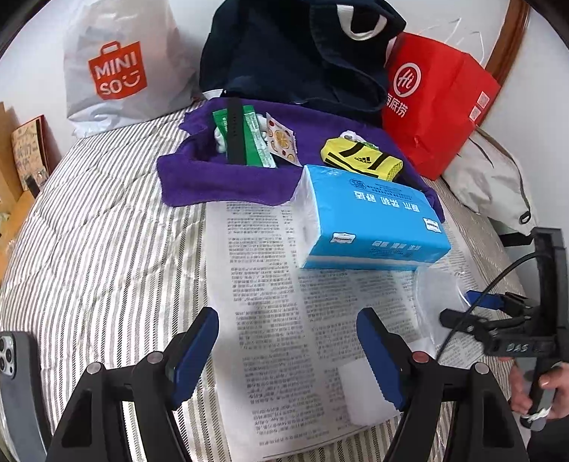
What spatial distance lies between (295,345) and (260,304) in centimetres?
4.3

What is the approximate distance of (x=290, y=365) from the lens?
148 millimetres

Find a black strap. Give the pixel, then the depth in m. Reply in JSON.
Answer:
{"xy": [235, 130], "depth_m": 0.265}

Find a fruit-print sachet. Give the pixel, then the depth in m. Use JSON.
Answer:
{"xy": [280, 138], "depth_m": 0.283}

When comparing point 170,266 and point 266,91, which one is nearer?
point 170,266

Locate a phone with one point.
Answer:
(13, 362)

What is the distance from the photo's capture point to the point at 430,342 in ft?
0.587

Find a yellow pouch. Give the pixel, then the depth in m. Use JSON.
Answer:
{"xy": [361, 160], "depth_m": 0.297}

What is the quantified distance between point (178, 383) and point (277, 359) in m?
0.104

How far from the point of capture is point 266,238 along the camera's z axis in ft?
0.724

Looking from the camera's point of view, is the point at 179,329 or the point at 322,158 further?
the point at 322,158

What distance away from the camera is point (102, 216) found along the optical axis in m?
0.194

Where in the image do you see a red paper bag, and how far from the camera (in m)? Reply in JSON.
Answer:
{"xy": [438, 102], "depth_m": 0.286}

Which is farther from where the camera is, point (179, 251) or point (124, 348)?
point (179, 251)

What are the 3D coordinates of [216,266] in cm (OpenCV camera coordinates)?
(-5.8, 3.0, 19.0)

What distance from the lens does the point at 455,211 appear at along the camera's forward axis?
0.367 metres

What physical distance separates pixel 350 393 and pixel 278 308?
91 millimetres

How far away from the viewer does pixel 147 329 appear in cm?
14.2

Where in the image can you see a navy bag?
(291,46)

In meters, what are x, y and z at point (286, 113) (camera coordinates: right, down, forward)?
(0.002, -0.205, 0.364)

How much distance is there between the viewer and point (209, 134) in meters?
0.259

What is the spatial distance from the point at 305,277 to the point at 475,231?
1.285 feet

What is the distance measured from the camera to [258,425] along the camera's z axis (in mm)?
112
